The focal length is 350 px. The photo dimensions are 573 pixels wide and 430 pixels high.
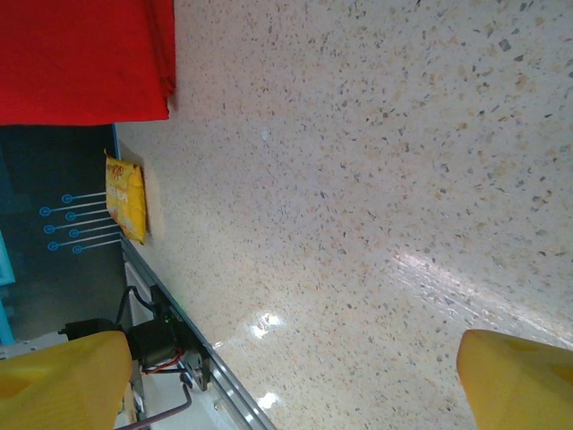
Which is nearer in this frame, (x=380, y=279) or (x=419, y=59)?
(x=419, y=59)

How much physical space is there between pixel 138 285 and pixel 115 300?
0.151 m

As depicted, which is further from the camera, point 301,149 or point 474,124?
point 301,149

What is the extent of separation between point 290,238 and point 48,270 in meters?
0.644

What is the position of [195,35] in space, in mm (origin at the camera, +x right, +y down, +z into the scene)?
(-85, -168, 319)

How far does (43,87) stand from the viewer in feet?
1.093

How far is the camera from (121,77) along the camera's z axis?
354 millimetres

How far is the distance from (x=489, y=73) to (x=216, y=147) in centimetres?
24.3

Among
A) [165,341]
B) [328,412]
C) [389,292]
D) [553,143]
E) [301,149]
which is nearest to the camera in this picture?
[553,143]

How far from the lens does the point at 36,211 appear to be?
2.092 feet

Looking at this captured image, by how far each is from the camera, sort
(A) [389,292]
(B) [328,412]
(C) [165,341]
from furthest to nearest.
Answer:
(C) [165,341]
(B) [328,412]
(A) [389,292]

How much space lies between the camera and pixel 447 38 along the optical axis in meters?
0.147

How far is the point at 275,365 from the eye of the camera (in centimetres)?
32.3

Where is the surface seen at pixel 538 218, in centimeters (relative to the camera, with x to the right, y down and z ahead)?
(9.7, 0.0, 13.4)

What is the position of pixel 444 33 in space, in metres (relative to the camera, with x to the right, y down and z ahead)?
(0.067, -0.079, 0.148)

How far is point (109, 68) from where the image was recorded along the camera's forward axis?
0.348m

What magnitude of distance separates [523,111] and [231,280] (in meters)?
0.292

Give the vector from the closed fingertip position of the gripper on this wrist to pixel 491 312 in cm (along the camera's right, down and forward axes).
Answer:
(8.9, 0.7, 6.2)

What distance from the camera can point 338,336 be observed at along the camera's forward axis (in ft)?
0.794

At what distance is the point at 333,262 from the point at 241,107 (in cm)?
14.5

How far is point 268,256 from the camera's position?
0.965 ft

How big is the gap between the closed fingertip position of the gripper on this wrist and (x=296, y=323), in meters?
0.194

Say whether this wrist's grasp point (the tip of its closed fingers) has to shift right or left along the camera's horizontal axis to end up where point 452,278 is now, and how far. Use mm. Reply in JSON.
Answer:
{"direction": "right", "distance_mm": 77}

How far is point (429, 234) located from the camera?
17.2 cm

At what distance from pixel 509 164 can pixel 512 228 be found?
26 mm

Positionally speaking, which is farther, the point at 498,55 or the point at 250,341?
the point at 250,341

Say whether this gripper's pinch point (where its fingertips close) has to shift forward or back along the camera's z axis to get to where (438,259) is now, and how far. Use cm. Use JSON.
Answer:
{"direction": "forward", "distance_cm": 7.8}
